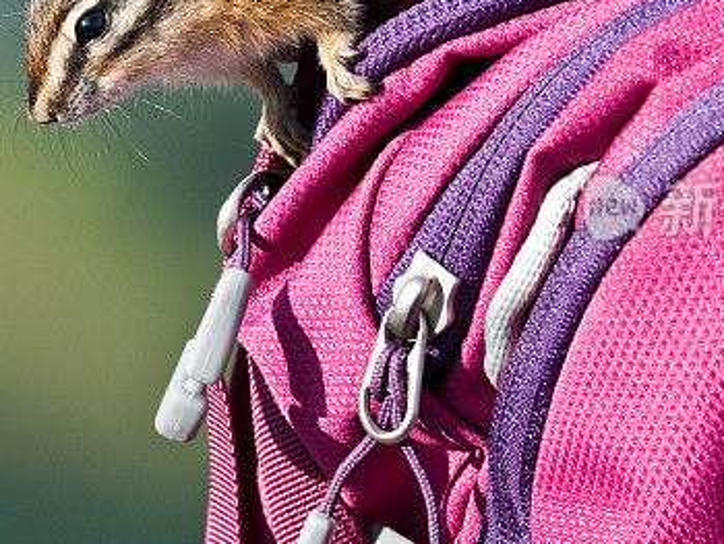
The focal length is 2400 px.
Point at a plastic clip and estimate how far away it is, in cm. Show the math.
Pixel: (212, 327)
Edges: (176, 439), (259, 170)
Apparent size = sqrt((259 - 176)^2 + (439 - 170)^2) = 282 px
True size ≈ 5.3 cm
Depth = focal length * true size / apparent size = 2400 * 5.3 / 282 = 45.1 cm
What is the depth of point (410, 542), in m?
0.469
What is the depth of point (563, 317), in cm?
42.2
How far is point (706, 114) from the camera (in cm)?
41.2
